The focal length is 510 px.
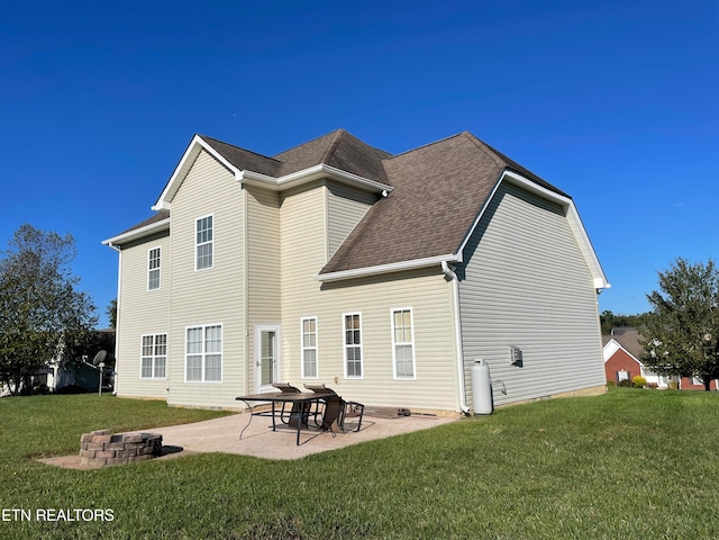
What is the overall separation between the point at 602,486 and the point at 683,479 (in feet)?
3.17

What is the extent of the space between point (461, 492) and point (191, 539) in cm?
266

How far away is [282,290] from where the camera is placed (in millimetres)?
14945

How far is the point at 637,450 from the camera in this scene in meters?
6.94

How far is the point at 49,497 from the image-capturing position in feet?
17.9

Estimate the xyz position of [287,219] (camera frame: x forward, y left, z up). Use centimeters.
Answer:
(1516, 217, 150)

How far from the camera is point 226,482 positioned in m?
5.96

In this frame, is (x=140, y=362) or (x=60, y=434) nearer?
(x=60, y=434)

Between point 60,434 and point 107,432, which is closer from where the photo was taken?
point 107,432

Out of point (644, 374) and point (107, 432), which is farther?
point (644, 374)

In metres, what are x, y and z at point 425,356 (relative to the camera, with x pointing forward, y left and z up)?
(11.66, -1.51, -1.98)

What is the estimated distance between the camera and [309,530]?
423 cm

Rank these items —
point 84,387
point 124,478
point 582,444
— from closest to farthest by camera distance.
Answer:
point 124,478 < point 582,444 < point 84,387

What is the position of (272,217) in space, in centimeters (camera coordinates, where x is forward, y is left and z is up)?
(1515, 261, 156)

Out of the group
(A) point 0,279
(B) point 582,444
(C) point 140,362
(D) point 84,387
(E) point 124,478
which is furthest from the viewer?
(D) point 84,387

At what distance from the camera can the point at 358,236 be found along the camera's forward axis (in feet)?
46.7

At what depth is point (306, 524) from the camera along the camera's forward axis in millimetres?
4363

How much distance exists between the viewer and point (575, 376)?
15500 millimetres

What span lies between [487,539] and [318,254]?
10702mm

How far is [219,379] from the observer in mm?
14508

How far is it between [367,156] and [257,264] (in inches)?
219

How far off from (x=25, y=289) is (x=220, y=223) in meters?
21.4

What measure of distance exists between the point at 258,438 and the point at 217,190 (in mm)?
8497
